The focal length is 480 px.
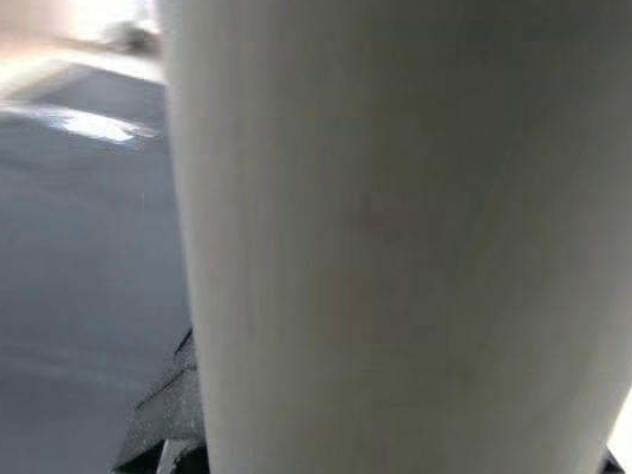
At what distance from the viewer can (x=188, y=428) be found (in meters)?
0.064

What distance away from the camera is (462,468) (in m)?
0.055

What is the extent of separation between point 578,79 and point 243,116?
0.029 meters

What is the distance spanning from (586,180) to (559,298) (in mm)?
12

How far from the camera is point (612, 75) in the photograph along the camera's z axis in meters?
0.041

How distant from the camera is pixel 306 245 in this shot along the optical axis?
46 mm

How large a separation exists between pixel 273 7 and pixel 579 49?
0.99 inches

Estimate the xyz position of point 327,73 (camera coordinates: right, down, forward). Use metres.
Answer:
(0.001, -0.014, 0.041)

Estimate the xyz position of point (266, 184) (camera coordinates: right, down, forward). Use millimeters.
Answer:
(-5, -5, 46)

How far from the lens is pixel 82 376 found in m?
0.233

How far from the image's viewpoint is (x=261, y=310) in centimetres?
5.1

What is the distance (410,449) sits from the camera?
54 millimetres

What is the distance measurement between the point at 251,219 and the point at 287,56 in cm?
1.6

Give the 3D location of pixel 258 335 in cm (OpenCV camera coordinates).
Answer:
(-0.6, 1.1, 5.3)

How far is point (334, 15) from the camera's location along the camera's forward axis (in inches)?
1.54

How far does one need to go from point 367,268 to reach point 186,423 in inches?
1.44

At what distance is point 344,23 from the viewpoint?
0.129ft

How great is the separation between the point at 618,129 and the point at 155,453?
0.064 meters
